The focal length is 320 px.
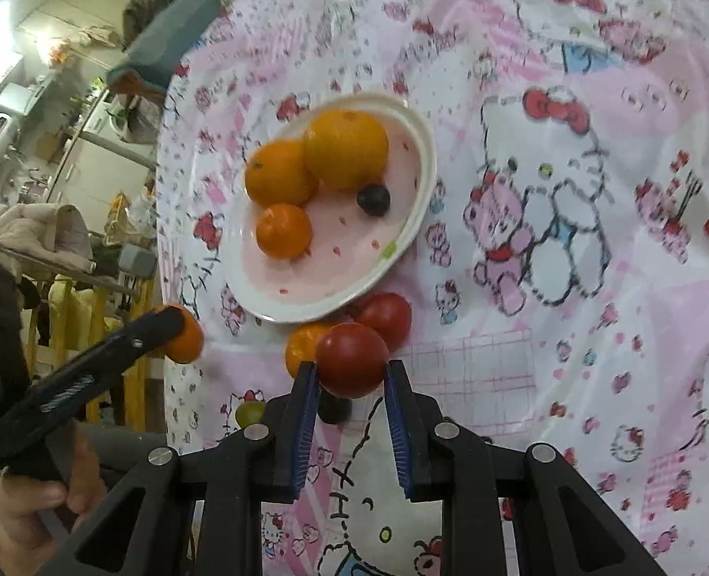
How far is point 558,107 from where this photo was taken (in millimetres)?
143

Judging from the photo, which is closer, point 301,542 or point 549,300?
point 549,300

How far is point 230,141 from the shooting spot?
0.343 m

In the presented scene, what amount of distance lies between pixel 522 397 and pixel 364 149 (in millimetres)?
177

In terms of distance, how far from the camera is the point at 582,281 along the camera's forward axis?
13.1cm

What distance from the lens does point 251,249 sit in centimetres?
27.4

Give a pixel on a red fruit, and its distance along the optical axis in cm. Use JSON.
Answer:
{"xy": [352, 360], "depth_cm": 11.5}

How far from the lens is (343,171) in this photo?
0.212 meters

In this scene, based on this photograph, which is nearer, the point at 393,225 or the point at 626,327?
the point at 626,327

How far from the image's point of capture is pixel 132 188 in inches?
80.87

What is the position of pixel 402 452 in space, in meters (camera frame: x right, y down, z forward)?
(0.013, 0.044, 0.078)

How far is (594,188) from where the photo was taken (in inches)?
5.17

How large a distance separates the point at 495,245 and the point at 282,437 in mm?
140

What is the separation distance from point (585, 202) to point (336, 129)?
0.162 meters

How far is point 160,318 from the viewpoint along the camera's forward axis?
0.175 m

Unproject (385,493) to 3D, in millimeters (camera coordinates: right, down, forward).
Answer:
(18, 115, 155)

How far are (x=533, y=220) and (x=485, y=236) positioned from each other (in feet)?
0.095

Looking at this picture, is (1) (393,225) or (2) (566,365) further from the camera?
(1) (393,225)
